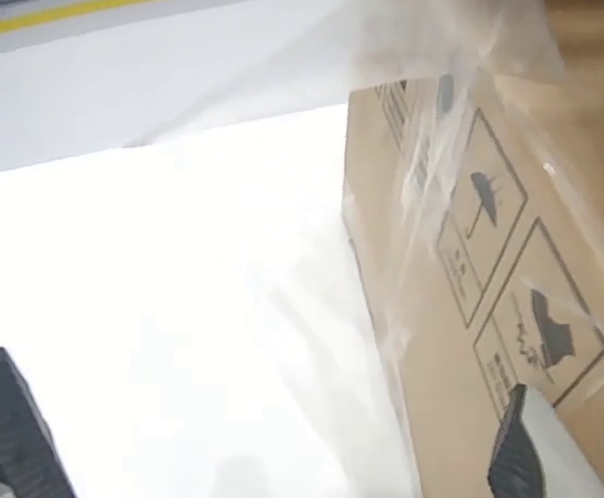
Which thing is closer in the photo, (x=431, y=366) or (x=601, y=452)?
(x=601, y=452)

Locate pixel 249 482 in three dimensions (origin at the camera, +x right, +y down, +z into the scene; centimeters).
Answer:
(-2.3, 10.3, 22.1)

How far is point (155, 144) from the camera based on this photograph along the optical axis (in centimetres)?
38.0

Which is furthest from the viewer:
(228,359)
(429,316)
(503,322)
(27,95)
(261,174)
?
(27,95)

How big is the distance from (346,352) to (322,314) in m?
0.03

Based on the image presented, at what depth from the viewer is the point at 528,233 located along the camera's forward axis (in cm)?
12.4

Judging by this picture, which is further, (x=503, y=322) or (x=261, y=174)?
(x=261, y=174)

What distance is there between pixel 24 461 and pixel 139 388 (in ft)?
0.56

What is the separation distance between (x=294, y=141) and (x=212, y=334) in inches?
6.37

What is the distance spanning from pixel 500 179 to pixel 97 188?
0.28 m

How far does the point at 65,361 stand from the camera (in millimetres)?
264

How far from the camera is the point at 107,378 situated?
25.8cm

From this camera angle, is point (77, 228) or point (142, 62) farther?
point (142, 62)

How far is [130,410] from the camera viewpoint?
24.6 centimetres

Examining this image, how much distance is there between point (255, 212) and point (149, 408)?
0.14 metres

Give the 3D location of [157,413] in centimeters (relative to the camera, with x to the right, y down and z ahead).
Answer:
(-7.0, 7.9, 24.4)

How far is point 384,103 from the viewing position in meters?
0.22

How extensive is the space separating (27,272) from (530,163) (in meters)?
0.28

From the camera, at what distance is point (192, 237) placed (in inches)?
12.69

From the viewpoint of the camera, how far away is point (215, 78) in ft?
5.55

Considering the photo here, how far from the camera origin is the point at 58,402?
0.25 m

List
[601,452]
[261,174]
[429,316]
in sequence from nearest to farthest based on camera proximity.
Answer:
[601,452]
[429,316]
[261,174]

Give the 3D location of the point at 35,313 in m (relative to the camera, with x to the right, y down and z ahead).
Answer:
(-0.149, 0.034, 0.285)
